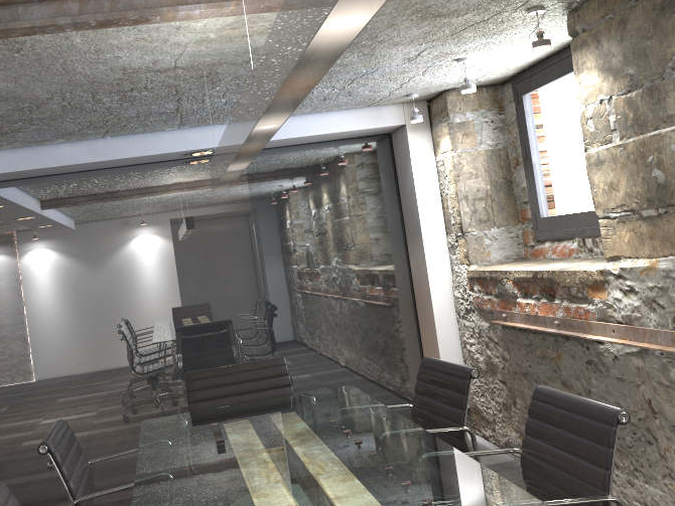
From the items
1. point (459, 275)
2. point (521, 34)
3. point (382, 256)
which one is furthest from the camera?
point (382, 256)

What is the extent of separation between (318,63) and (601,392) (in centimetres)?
284

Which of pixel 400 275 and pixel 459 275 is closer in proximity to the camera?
pixel 459 275

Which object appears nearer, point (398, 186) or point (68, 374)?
point (68, 374)

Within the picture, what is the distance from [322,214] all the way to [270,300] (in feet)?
2.16

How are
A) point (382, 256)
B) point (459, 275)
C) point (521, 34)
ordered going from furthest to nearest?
point (382, 256)
point (459, 275)
point (521, 34)

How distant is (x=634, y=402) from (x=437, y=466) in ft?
5.12

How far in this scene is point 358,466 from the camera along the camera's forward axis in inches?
98.5

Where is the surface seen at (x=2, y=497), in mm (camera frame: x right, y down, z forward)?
(-838, 612, 2229)

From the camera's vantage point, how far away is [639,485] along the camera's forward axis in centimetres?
369

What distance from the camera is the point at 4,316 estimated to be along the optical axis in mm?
5515

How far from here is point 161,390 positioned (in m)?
5.70

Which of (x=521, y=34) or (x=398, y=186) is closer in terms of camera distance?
(x=521, y=34)

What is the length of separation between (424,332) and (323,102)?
67.3 inches

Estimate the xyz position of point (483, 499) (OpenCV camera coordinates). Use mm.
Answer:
(328, 557, 2055)

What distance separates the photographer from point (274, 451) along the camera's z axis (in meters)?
2.83

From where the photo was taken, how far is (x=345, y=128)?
18.2 ft

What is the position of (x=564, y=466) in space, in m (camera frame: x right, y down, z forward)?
(0.59, 0.56, 2.37)

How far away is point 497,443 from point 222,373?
193 cm

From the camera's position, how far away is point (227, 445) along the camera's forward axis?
9.90 ft

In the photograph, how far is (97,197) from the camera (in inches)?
222

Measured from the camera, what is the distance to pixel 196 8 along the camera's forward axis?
2574mm

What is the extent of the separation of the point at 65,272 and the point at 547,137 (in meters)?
3.04
